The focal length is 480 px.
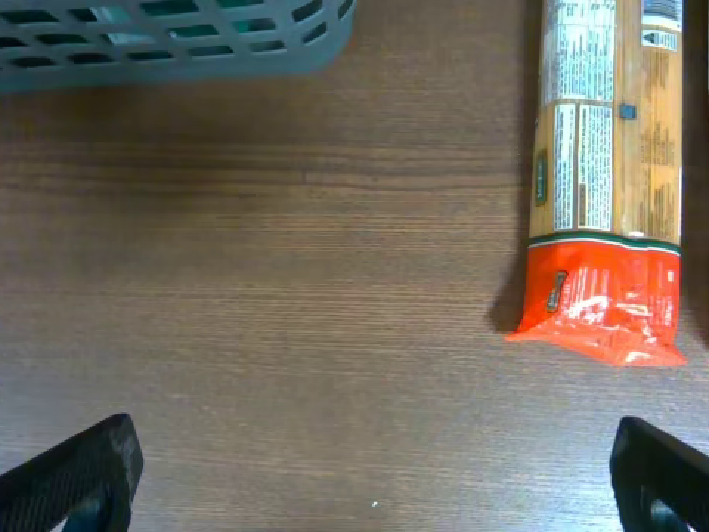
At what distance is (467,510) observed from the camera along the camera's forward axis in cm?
28.1

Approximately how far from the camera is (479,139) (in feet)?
1.012

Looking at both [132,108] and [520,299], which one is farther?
[132,108]

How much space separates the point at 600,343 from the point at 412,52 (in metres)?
0.221

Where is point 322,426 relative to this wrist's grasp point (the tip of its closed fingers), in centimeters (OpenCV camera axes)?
(-2.4, 6.5, 20.4)

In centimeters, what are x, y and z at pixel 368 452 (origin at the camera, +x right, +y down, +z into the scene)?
(0.9, 11.4, 29.3)

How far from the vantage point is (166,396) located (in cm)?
31.4

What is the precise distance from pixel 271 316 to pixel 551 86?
0.223 metres

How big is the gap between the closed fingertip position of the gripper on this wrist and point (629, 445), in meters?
0.048

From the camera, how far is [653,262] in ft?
0.832

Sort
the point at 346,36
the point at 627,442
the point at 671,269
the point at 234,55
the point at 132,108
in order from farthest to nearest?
the point at 132,108
the point at 346,36
the point at 234,55
the point at 671,269
the point at 627,442

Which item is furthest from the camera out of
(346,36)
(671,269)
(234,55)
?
(346,36)

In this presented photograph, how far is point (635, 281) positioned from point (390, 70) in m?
0.203

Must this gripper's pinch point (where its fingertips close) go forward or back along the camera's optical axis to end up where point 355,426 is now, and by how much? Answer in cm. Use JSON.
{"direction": "forward", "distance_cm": 20.1}

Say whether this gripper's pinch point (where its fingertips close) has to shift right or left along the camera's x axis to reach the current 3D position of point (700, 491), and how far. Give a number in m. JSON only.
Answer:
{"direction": "right", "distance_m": 0.046}

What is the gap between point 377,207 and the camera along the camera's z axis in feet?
1.021

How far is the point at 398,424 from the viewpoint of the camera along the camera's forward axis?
29.3 centimetres

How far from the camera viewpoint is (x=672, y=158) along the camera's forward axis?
0.864ft

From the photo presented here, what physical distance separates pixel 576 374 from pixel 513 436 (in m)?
0.054

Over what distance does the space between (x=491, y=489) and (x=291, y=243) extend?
19.5 cm

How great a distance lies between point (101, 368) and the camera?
322mm

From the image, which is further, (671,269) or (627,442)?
(671,269)

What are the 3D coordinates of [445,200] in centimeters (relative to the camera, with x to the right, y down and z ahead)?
(5.9, -4.2, 30.6)

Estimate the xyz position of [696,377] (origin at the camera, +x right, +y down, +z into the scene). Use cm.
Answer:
(20.3, 6.6, 27.3)

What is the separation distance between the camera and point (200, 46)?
0.273 m

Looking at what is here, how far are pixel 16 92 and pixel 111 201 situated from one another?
0.115m

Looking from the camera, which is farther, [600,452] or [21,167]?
[21,167]
